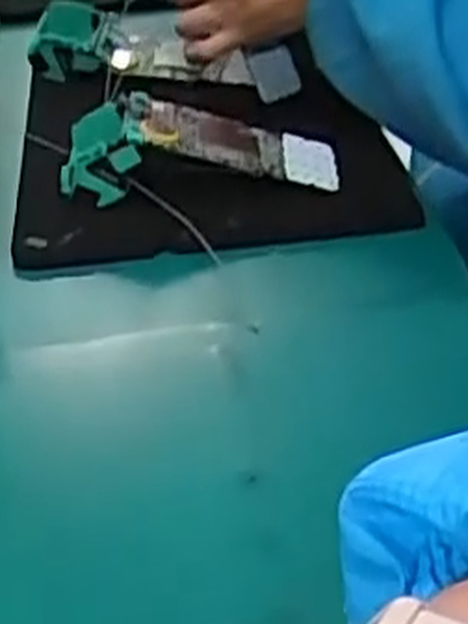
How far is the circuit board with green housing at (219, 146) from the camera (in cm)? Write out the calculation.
Edges: (60, 171), (334, 151)
Physical span ~ 16.7 cm
Span in the image = sqrt((334 - 60)**2 + (171 - 151)**2) = 275 px
Focal length ~ 1090 px
Depth = focal length * physical span / span in the image = 1090 * 16.7 / 275 = 66.2 cm
